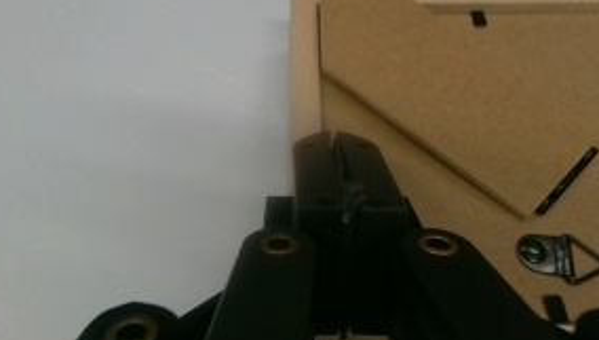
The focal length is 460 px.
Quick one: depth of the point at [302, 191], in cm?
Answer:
8.2 centimetres
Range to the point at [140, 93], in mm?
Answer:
169 millimetres
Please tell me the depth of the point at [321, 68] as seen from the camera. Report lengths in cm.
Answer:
12.9 centimetres
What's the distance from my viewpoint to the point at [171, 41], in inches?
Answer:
7.2 inches
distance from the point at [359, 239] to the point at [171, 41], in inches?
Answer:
5.4 inches
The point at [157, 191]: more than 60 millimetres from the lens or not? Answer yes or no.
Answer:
yes
